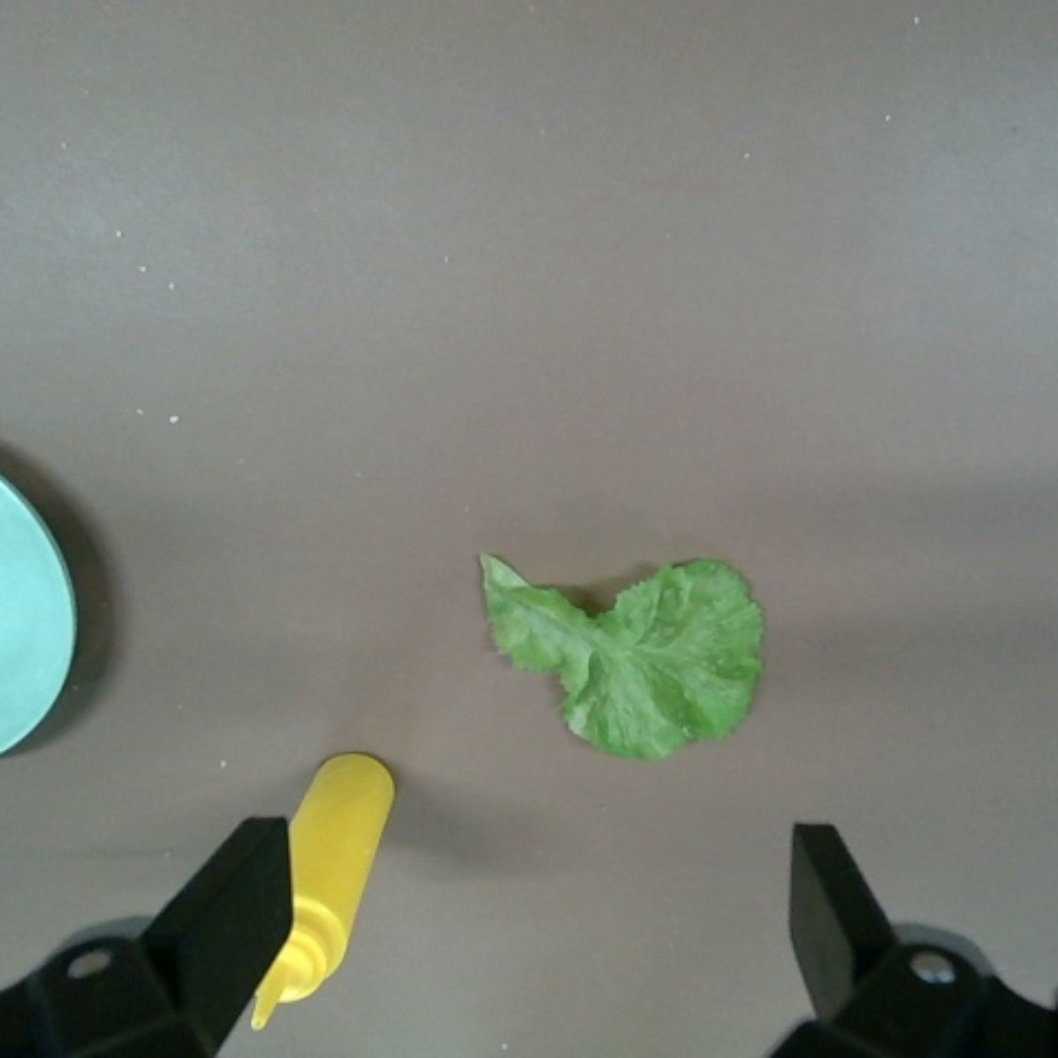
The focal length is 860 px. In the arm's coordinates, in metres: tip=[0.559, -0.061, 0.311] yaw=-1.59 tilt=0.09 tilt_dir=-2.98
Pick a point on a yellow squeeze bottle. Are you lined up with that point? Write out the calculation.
Yellow squeeze bottle: pixel (338, 825)
Spot straight below the gripper: (570, 525)
Error right in the picture ~ -0.122 m
Error up in the picture ~ -0.142 m
Picture right, in the arm's axes = (cos(yaw), sin(yaw)) = (cos(-1.59), sin(-1.59)) = (-0.019, -1.000)
Picture up, in the arm's axes = (-sin(yaw), cos(yaw)) = (1.000, -0.019)
Move = error right * picture right + error up * picture up = -0.122 * (-0.019, -1.000) + (-0.142) * (1.000, -0.019) = (-0.140, 0.125) m
Target = tip + move = (0.559, -0.061) + (-0.140, 0.125) = (0.419, 0.064) m
Distance to move = sqrt((-0.140)**2 + 0.125**2) = 0.188 m
Lined up (within 0.02 m)? 0.188 >= 0.02, so no
